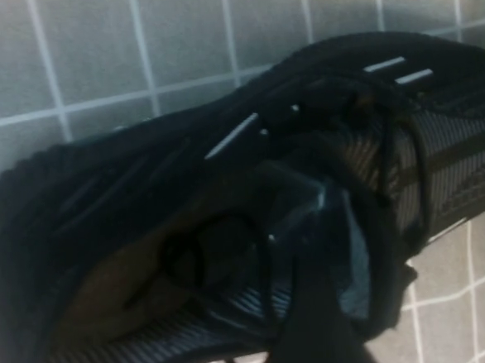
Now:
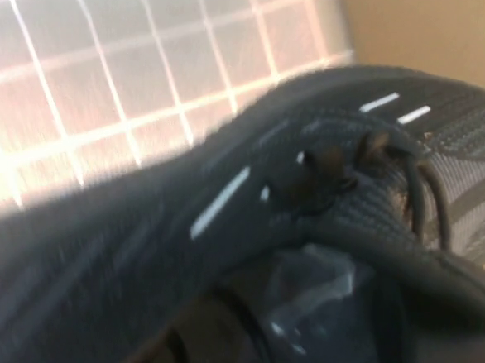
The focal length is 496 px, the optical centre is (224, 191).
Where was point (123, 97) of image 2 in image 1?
[151, 43]
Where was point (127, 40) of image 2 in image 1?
out of view
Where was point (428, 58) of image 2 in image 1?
out of view
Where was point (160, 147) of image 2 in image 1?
hidden
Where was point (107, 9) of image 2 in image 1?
out of view
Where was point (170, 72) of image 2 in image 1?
[227, 9]
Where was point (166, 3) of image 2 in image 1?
out of view
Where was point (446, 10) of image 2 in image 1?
out of view
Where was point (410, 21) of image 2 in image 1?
out of view
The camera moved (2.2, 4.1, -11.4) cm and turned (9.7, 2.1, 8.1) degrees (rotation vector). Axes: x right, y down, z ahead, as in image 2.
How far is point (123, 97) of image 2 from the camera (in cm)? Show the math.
Same point in image 1: (151, 43)
Lens distortion: small
Corrected for the turn = (151, 43) rotated by (-9.7, -2.1, -8.1) degrees = (121, 142)
Parallax in y = 142 - 97 = 45 px
Pixels from centre = 142 - 191 = -49 px
Depth = (focal length * move down - pixels from centre * move ahead) / parallax = (496 * 4.1 - (-49) * (-11.4)) / 45 = (2033.6 - 558.6) / 45 = 1475 / 45 = 32.8 cm
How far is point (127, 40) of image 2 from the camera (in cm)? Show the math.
Same point in image 1: out of view, so can't triangulate
Depth by eye ~ 33.1 cm
